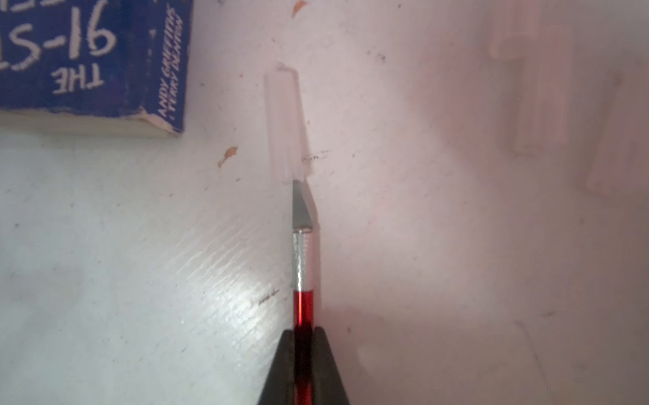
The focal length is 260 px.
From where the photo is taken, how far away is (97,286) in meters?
0.108

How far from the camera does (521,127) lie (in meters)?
0.098

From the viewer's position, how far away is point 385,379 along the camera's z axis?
98mm

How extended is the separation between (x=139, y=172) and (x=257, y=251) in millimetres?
63

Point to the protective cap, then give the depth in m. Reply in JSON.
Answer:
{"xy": [284, 123], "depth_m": 0.104}

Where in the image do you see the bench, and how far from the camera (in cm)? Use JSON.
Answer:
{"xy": [113, 286], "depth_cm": 10.7}

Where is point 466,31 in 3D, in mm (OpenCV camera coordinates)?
(53, -61, 100)

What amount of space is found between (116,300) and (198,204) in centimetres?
5.5

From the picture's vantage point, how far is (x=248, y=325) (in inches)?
4.03

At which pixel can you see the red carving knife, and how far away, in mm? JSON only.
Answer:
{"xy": [302, 306], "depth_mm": 96}

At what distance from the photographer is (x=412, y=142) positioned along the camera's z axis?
10.0 centimetres

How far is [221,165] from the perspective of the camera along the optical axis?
10.5 cm

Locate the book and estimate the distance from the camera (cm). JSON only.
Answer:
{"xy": [72, 42], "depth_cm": 8.3}

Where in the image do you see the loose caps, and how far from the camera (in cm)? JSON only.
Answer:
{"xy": [541, 88], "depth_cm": 9.7}

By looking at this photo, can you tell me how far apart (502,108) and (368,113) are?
48 mm

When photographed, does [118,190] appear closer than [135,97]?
No

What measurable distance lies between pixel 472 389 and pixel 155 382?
0.125 meters

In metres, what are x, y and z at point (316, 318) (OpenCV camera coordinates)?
(-0.004, 0.042, 0.101)

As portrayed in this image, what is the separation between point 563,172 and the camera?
0.096 m

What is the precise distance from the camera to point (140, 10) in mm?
85

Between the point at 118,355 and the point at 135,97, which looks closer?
the point at 135,97
